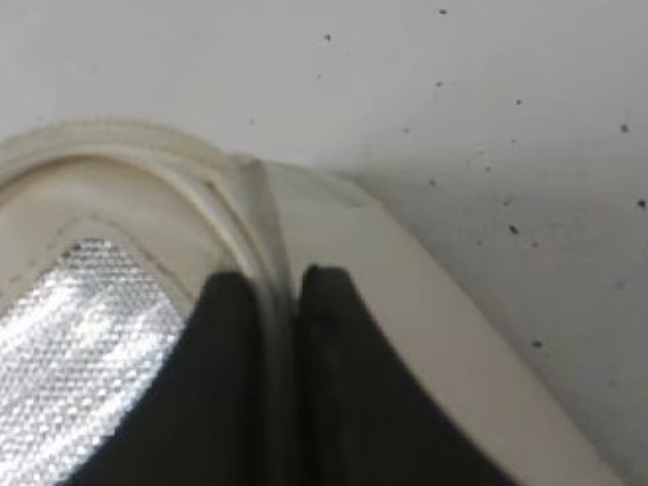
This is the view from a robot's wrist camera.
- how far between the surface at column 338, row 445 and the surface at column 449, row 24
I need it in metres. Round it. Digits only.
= 0.19
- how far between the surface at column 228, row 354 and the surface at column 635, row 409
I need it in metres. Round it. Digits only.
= 0.17
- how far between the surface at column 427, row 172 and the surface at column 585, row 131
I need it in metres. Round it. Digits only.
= 0.04
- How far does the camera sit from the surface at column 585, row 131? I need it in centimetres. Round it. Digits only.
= 24
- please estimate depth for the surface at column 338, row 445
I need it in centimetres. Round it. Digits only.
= 8
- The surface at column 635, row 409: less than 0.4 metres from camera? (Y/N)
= Y
